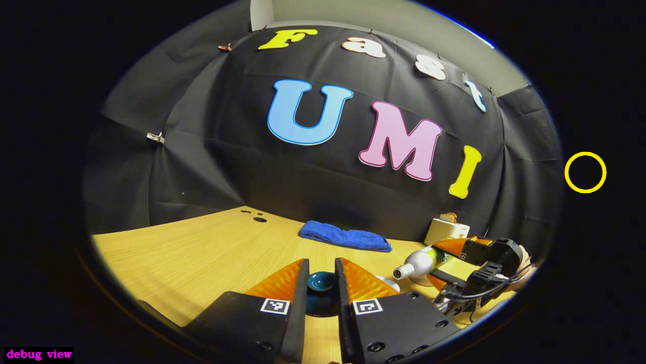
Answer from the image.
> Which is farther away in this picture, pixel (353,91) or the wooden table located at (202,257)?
pixel (353,91)
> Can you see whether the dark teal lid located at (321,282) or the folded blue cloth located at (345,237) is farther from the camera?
the folded blue cloth
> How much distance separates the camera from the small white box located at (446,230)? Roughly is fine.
around 58 cm
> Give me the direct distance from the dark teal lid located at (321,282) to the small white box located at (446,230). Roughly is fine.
around 75 cm
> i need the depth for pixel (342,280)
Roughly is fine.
around 9 cm
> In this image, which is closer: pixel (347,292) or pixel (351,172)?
pixel (347,292)
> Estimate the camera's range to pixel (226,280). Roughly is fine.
around 18 cm
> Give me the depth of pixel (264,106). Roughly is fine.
around 60 cm
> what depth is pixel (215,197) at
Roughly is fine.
around 64 cm
